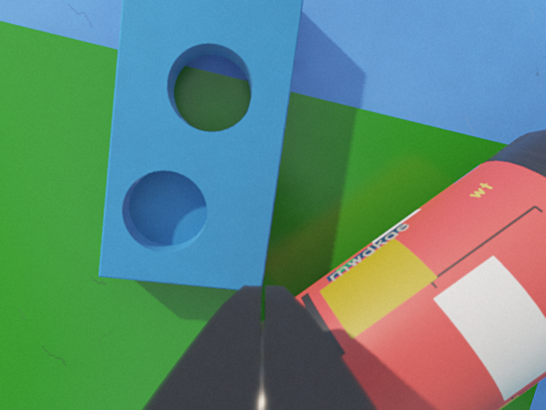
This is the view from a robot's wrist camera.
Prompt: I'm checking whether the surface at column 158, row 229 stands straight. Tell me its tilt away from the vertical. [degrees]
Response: 90°

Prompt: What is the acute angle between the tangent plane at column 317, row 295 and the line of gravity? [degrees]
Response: 4°

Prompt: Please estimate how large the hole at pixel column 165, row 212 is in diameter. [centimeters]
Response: 2.6 centimetres

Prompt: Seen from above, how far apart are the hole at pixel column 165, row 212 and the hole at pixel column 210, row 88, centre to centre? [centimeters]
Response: 4.0 centimetres

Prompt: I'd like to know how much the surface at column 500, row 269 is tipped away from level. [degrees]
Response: 37°

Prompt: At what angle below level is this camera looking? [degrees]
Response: 79°

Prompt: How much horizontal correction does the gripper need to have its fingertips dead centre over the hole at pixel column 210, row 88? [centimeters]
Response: 5.2 centimetres

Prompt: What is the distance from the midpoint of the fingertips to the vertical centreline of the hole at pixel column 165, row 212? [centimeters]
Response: 3.0 centimetres

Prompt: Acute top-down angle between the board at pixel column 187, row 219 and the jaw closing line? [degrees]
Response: 83°

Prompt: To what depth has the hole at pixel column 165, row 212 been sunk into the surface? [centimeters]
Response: 0.9 centimetres

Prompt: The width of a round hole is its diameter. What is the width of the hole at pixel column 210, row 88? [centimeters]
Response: 2.6 centimetres

